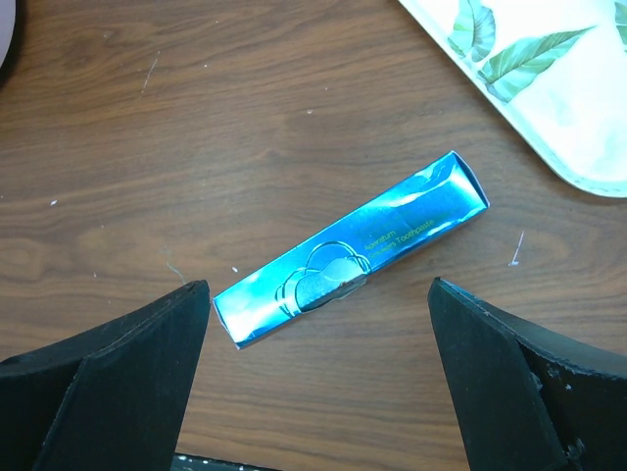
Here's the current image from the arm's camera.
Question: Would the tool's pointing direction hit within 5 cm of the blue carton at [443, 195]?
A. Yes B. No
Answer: B. No

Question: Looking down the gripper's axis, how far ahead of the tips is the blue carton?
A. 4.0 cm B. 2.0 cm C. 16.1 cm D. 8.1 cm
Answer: D. 8.1 cm

